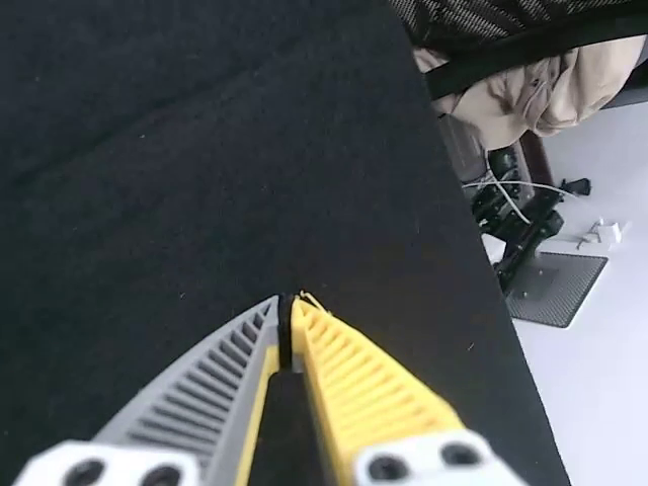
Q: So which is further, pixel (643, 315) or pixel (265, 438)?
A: pixel (643, 315)
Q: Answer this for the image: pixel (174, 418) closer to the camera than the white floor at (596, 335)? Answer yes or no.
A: yes
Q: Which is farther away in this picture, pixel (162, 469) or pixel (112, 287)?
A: pixel (112, 287)
